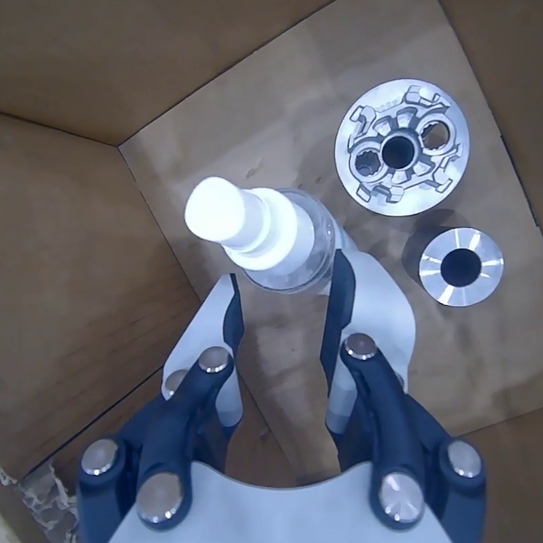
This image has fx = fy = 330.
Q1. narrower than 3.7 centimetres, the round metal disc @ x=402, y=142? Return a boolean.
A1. false

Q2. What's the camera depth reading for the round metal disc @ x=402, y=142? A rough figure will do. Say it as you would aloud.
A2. fifteen centimetres

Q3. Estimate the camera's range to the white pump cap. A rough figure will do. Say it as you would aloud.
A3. eight centimetres

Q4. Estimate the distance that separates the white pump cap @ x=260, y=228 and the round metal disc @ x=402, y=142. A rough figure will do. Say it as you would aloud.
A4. ten centimetres

